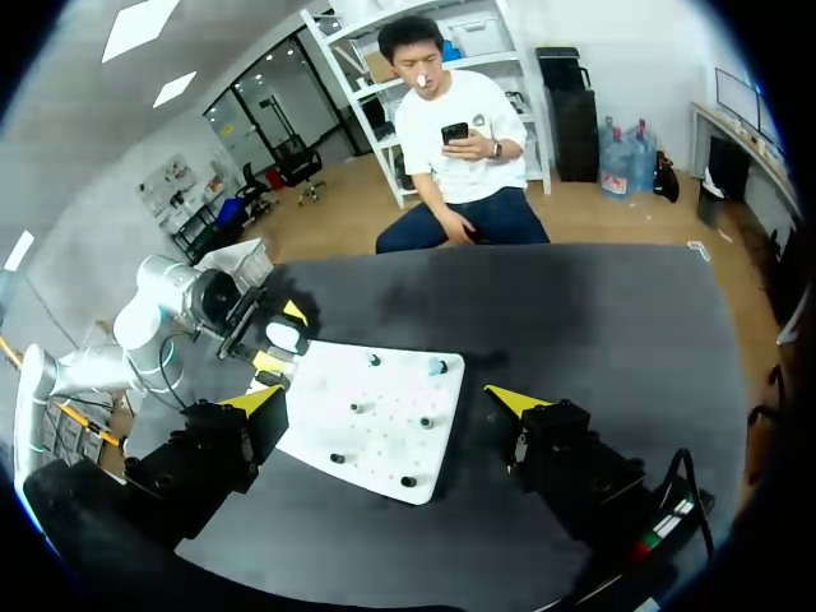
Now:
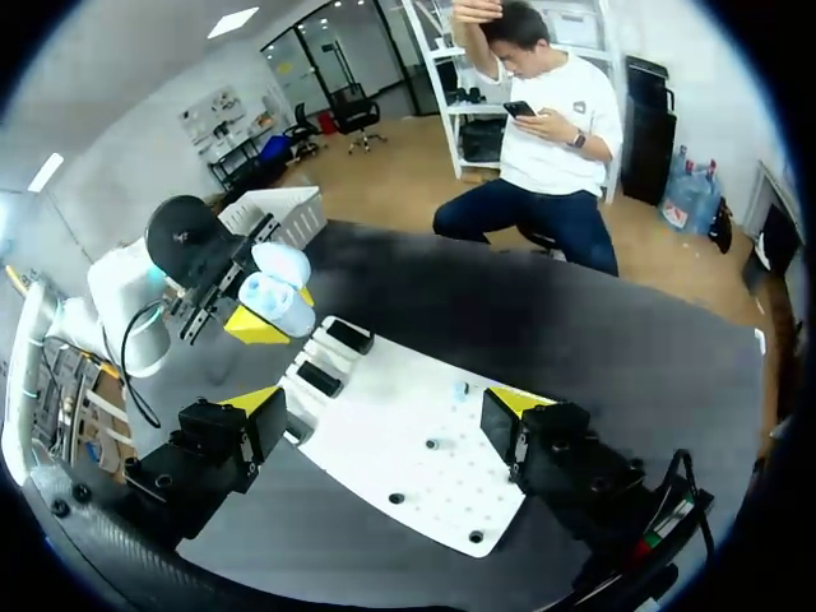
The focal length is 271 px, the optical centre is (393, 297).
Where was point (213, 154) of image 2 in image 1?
[173, 225]
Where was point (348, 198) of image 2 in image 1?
[305, 248]
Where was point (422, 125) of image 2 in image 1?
[362, 164]
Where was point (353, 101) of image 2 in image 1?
[296, 153]
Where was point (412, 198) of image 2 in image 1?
[363, 236]
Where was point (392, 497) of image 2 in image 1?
[334, 458]
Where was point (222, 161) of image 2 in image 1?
[182, 230]
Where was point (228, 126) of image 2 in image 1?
[183, 195]
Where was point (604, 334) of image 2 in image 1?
[502, 292]
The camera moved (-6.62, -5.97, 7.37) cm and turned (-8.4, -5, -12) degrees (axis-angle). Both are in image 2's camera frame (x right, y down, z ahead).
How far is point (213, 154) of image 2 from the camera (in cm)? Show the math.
In image 1: (173, 225)
Lens distortion: too large to triangulate
Depth by eye ~ 299.0 cm
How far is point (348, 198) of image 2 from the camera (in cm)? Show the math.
In image 1: (305, 248)
Lens distortion: small
Corrected for the turn = (305, 248) rotated by (8.4, 5, 12) degrees = (344, 192)
Disparity in y = 192 - 198 = -6 px, too small to triangulate
Depth by eye ~ 219.6 cm
